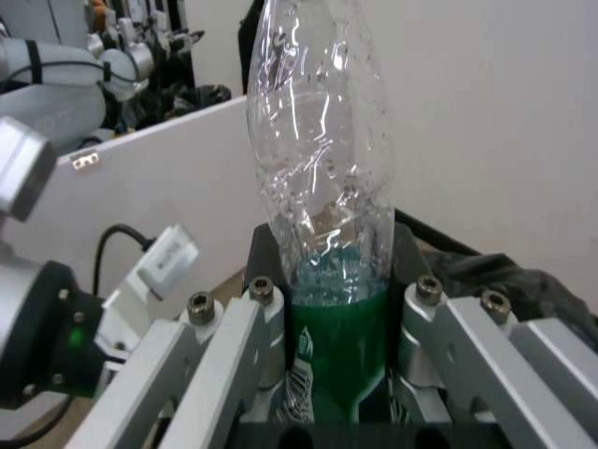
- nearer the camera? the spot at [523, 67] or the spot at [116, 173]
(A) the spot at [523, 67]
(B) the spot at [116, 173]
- B
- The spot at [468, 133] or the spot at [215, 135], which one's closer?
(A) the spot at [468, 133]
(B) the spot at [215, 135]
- B
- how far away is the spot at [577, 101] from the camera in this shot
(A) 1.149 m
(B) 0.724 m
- B
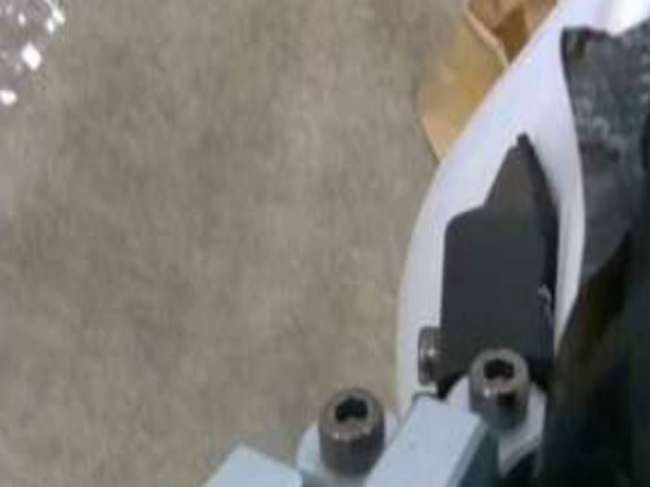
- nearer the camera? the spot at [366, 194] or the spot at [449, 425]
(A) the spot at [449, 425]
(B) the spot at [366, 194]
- A
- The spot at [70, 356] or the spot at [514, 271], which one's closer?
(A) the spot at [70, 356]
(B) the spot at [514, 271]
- B
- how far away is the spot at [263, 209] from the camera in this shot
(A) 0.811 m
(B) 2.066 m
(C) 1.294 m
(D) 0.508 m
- D
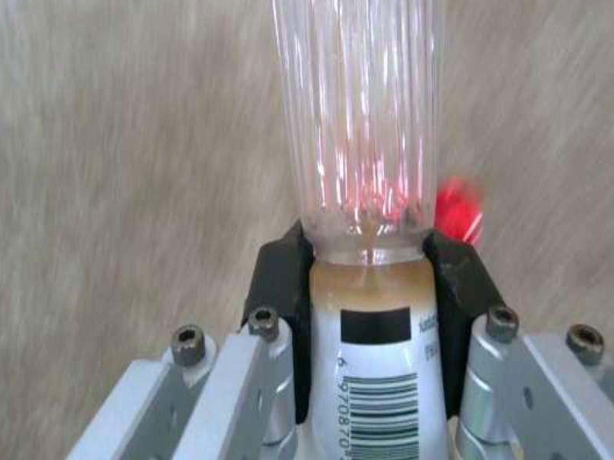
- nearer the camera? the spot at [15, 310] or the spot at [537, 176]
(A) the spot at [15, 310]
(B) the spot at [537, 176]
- B
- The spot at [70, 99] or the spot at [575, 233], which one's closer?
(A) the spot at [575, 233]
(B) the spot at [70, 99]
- A
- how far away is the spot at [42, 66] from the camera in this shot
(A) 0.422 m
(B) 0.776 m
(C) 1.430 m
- A
